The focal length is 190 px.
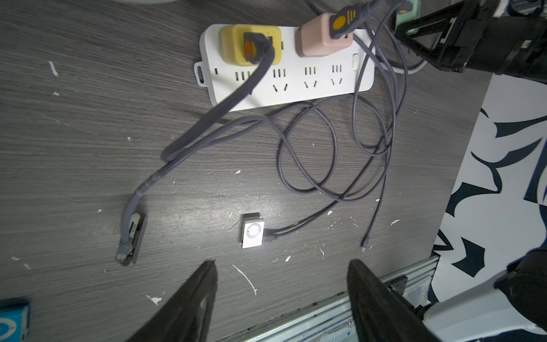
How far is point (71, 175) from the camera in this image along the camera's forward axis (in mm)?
169

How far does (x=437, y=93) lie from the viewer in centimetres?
42.3

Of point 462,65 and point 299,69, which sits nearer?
point 299,69

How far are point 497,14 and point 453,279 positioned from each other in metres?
0.773

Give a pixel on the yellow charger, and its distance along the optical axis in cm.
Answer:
(234, 44), 14.0 cm

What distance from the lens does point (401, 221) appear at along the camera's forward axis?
49.2 cm

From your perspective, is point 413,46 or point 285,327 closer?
point 413,46

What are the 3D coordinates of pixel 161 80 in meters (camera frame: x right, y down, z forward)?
(-0.112, -0.076, 0.183)

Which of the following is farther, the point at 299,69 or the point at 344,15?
the point at 299,69

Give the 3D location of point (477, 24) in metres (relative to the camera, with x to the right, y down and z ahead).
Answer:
(0.228, -0.152, 0.219)

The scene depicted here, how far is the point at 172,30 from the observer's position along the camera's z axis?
0.178 metres

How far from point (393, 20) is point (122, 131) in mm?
397

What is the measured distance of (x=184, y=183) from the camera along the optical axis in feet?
0.712

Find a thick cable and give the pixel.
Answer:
[212,118]

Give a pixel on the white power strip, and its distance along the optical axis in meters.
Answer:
[295,86], 0.220 meters

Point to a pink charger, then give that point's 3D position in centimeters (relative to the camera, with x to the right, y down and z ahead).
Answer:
(316,39), at (3.6, -11.1, 18.1)

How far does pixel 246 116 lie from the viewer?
0.230m

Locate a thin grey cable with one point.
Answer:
(291, 228)

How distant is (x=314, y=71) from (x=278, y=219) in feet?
0.659

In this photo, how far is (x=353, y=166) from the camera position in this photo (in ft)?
1.142

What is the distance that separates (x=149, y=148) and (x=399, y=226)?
0.560 m

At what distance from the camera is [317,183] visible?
318 mm
